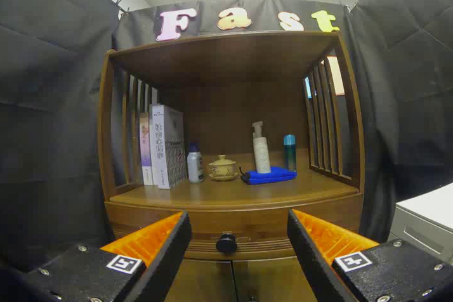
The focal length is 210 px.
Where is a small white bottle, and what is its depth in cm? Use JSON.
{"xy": [260, 141], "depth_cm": 61.5}
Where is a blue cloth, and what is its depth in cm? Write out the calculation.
Pixel: (280, 175)
Endpoints: (249, 178), (293, 171)
Apparent size = sqrt((293 - 249)^2 + (178 - 171)^2) = 45 px
Physical size: about 11.9 cm
Distance = focal length * physical size / apparent size = 210 * 11.9 / 45 = 55.5 cm
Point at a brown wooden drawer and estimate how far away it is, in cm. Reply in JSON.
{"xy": [257, 227], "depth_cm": 33.1}
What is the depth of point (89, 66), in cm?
92.8
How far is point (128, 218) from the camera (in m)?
0.340
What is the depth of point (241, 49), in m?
0.460
